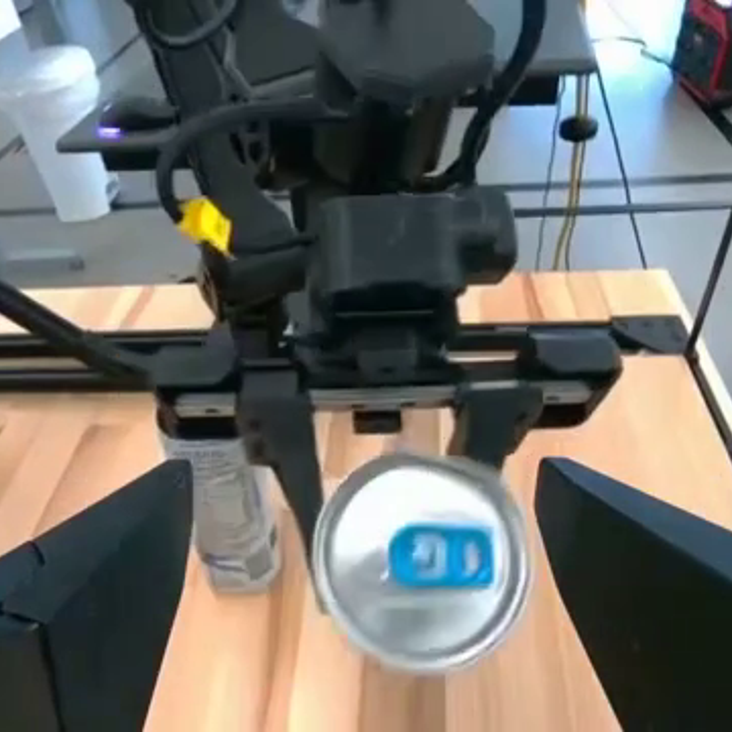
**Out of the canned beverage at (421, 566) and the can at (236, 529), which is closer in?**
The canned beverage

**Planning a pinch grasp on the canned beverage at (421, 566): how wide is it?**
About 5 cm

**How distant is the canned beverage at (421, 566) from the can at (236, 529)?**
About 28 cm

